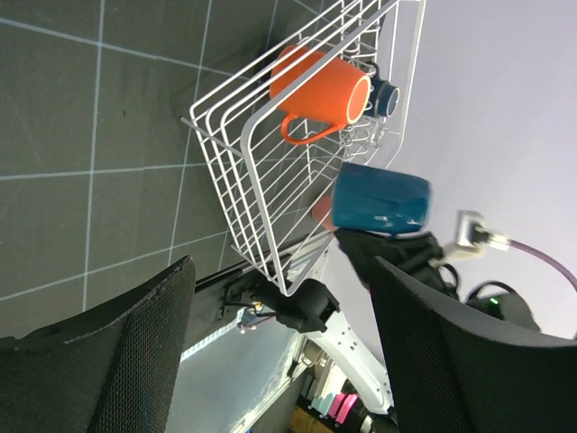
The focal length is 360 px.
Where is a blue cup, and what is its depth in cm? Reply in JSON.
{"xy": [373, 198], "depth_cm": 41.7}
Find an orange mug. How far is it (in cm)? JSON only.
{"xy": [334, 98], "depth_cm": 40.1}
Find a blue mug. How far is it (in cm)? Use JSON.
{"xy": [383, 98], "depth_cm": 58.2}
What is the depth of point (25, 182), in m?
0.277
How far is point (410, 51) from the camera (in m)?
0.722
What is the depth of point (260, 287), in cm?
64.2
